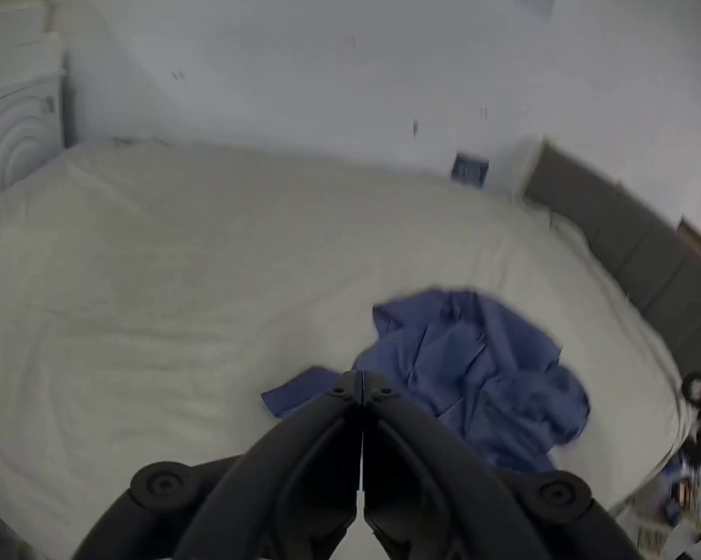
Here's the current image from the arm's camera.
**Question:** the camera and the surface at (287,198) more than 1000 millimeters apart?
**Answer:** No

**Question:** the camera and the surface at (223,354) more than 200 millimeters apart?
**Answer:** Yes

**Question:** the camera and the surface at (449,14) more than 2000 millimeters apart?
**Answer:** No

